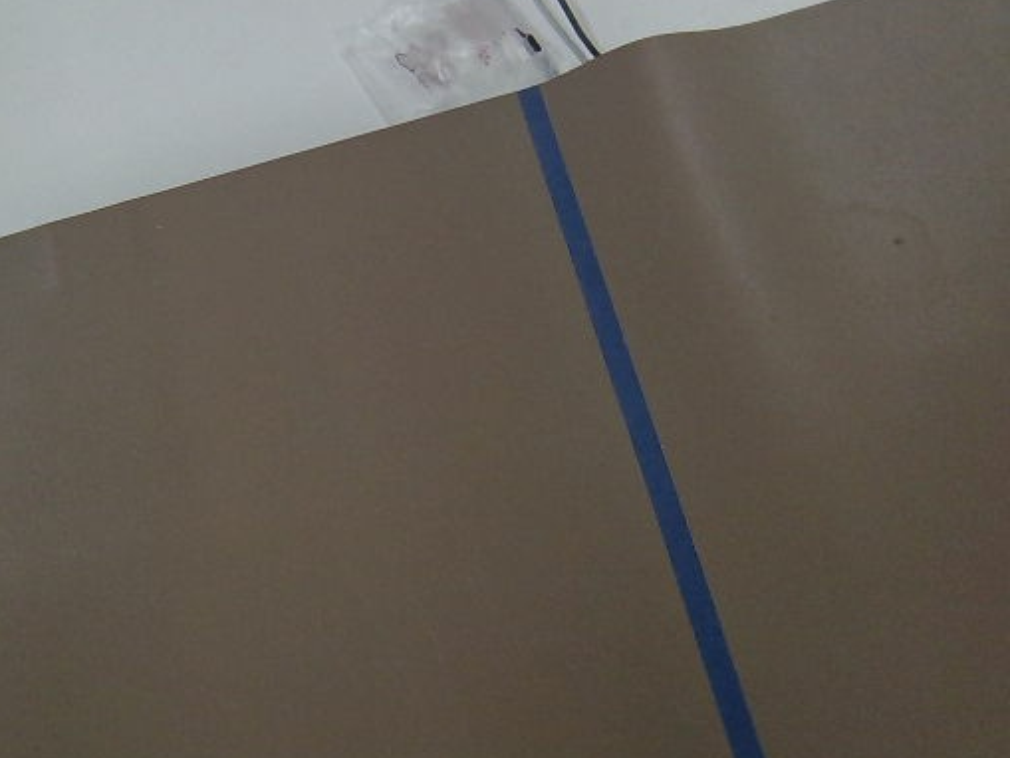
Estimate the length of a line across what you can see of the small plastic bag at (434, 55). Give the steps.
True span ≈ 10.0 cm
Edge pixels: (367, 89), (516, 15)
Span in pixels = sqrt((516 - 367)^2 + (89 - 15)^2) = 166 px
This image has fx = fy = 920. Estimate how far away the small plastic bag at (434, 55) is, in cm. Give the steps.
Distance from the camera = focal length * true span / span in pixels = 920 * 10.0 / 166 = 55.4 cm
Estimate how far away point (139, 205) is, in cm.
43.5
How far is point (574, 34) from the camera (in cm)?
54.2
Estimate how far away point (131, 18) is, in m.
0.595
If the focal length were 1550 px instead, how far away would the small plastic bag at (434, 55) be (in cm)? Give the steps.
Distance from the camera = focal length * true span / span in pixels = 1550 * 10.0 / 166 = 93.4 cm
